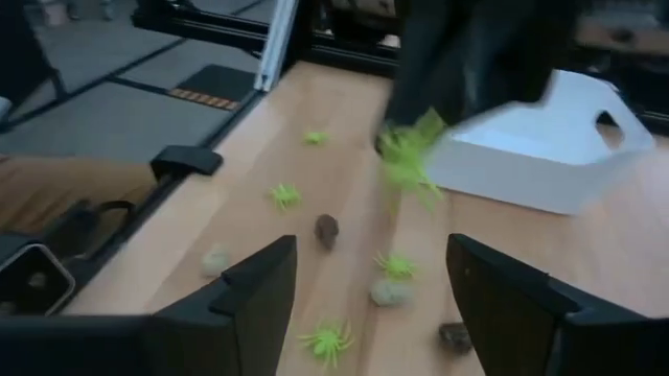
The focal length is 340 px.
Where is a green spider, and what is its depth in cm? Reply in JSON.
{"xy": [398, 266], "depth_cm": 24.5}
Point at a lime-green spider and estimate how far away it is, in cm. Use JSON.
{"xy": [330, 339], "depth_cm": 20.2}
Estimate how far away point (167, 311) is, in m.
0.060
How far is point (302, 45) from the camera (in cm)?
48.9
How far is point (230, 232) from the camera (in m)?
0.259
